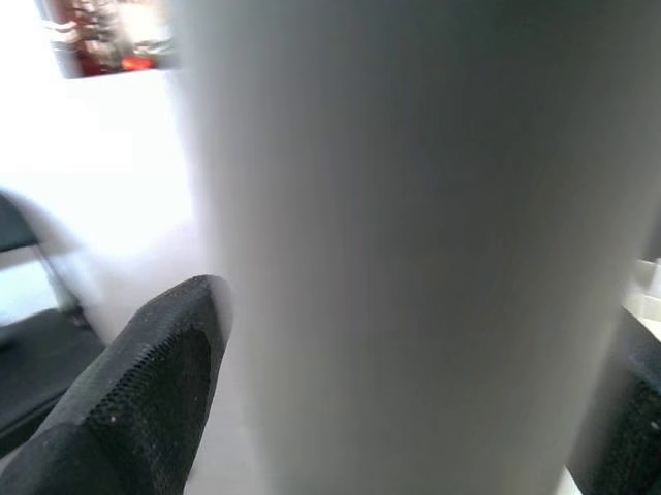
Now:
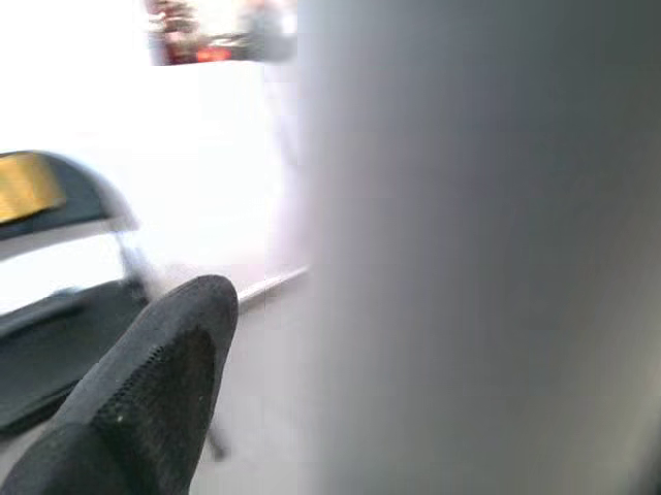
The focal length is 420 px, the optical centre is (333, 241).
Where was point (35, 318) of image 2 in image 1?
out of view
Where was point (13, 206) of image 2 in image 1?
out of view
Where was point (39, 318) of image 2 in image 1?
out of view
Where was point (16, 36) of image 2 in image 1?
out of view
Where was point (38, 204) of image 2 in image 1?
out of view
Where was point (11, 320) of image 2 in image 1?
out of view
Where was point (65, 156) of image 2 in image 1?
out of view
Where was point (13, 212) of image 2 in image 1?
out of view
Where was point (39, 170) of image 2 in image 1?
out of view
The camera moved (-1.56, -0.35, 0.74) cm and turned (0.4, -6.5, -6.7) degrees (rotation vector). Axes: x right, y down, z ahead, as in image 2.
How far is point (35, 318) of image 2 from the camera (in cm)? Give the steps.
In image 1: out of view, so can't triangulate
Depth by eye ≈ 84.1 cm
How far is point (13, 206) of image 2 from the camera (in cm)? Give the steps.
In image 1: out of view, so can't triangulate
Depth by eye ≈ 82.1 cm
